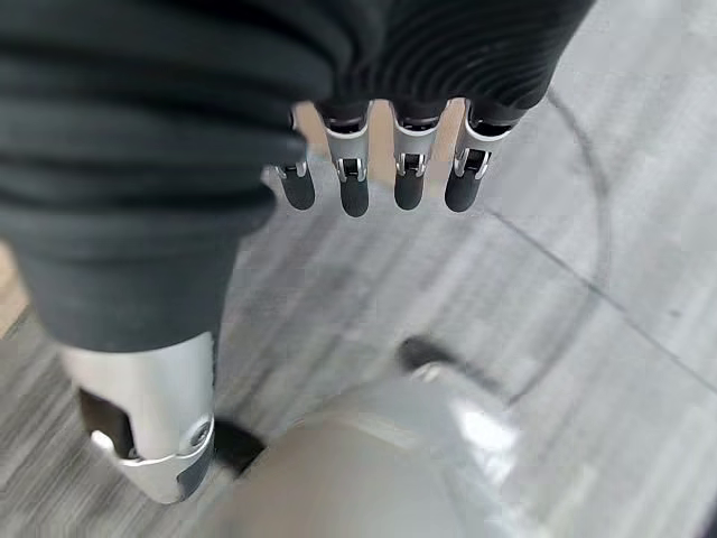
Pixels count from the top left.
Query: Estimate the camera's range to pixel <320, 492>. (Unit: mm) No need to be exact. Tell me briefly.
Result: The depth is 194 mm.
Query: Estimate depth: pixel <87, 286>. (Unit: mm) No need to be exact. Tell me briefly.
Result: Estimated at 56 mm.
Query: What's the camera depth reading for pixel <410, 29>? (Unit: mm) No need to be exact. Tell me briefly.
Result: Roughly 67 mm from the viewpoint.
